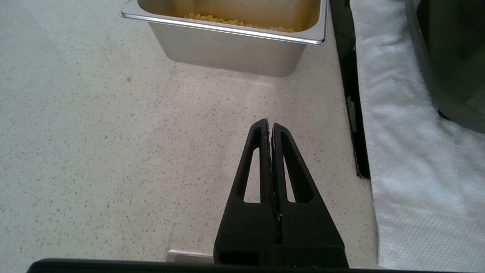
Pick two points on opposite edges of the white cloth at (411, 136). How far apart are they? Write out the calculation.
Actual size: about 12.3 cm
Edges: (366, 141), (469, 130)
Apparent size = sqrt((469 - 366)^2 + (141 - 130)^2) = 104 px
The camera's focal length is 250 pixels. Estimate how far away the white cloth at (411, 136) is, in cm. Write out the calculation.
Distance from the camera = focal length * actual size / apparent size = 250 * 12.3 / 104 = 29.6 cm
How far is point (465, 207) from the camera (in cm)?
25.0
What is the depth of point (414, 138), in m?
0.279
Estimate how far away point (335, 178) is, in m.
0.269
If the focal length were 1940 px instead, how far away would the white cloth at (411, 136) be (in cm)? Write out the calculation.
Distance from the camera = focal length * actual size / apparent size = 1940 * 12.3 / 104 = 229.4 cm
